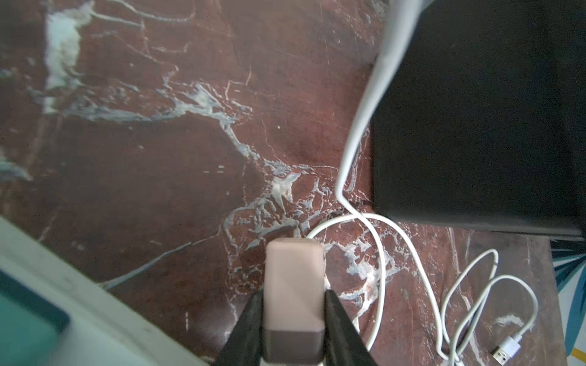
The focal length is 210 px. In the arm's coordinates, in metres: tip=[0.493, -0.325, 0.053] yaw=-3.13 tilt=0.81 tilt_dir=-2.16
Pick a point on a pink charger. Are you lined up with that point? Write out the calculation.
Pink charger: at (293, 285)
Going straight down, the gripper lands at: (292, 298)
Gap right in the image ~ -0.005 m
Gap up in the image ~ 0.009 m
Image right, in the arm's axes = (cos(yaw), sin(yaw)) = (cos(-3.13), sin(-3.13)) = (-1.000, -0.012)
Image up, in the arm's axes = (-sin(yaw), cos(yaw)) = (0.012, -1.000)
Move = gap right * image right + gap up * image up = -0.005 * (-1.000, -0.012) + 0.009 * (0.012, -1.000) = (0.005, -0.009) m
New position = tip + move = (0.493, -0.325) + (0.005, -0.009) = (0.498, -0.334) m
Distance to move = sqrt(0.005**2 + (-0.009)**2) = 0.010 m
Lined up (within 0.02 m)? 0.010 < 0.02, so yes
